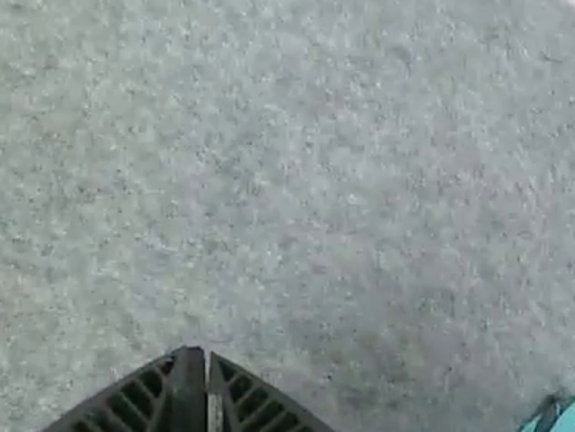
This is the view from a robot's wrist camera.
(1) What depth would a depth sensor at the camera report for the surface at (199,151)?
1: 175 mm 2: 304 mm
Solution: 2
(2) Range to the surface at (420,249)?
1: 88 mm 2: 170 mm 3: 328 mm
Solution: 3
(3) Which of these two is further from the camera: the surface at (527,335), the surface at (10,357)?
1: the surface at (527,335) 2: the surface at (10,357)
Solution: 1
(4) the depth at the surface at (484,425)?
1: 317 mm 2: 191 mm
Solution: 1
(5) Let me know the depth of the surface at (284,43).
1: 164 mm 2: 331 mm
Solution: 2
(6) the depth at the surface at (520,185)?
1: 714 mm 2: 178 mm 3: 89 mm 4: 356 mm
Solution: 4
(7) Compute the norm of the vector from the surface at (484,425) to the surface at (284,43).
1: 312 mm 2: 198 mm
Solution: 2
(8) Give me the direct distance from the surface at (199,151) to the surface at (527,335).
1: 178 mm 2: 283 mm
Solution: 1
